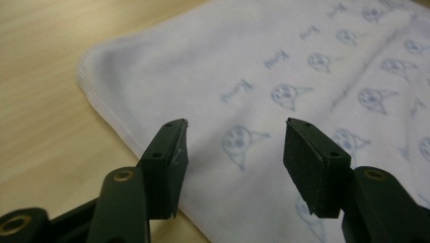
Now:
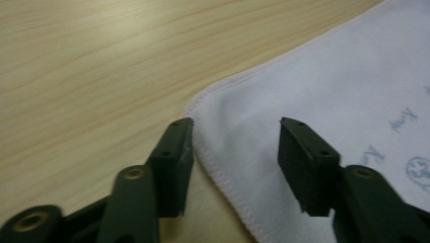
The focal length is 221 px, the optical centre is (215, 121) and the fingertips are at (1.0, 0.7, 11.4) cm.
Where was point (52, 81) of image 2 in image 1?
out of view
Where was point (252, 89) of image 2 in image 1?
[141, 47]
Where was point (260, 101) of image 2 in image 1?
[147, 54]
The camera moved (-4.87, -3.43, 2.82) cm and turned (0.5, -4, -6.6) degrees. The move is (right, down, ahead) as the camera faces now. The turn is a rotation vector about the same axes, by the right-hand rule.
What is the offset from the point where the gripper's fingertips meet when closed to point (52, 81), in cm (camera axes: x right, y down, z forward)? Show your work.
Same point in image 1: out of view, so can't triangulate
Depth by eye ≈ 12.0 cm
Right of the camera ≈ -9.0 cm
Down from the camera ≈ -2.2 cm
From the fingertips = (right, down, depth) − fingertips = (-9.0, -2.2, 12.0) − (1.0, 0.7, 11.4) = (-10.0, -2.9, 0.6) cm
Between the fingers? no
